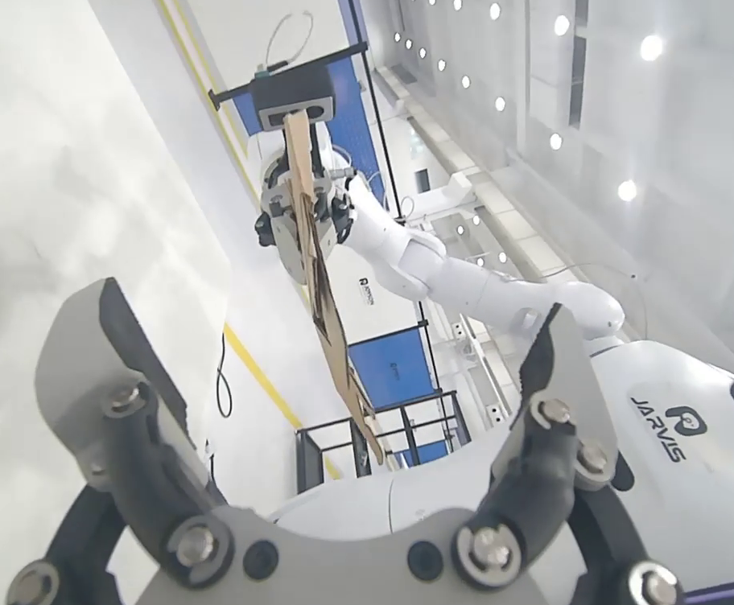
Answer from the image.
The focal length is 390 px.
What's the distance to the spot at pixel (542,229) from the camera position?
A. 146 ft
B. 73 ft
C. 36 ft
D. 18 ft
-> D. 18 ft
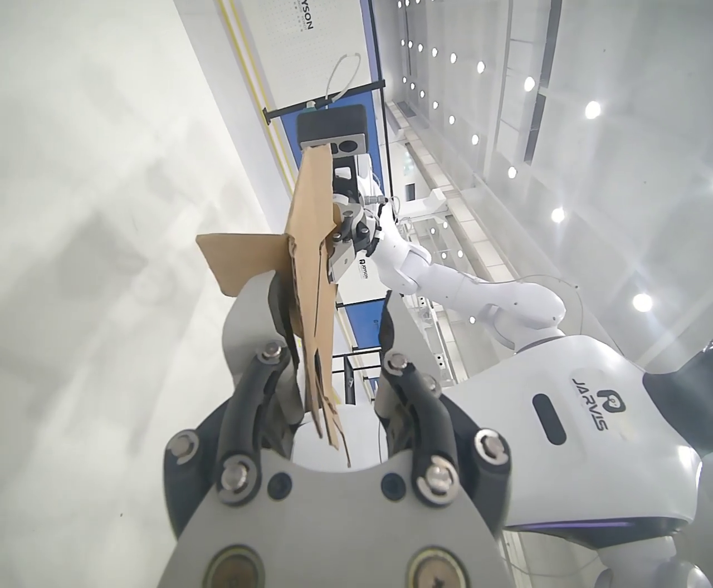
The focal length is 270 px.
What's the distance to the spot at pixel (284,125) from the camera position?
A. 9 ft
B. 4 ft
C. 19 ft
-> A. 9 ft
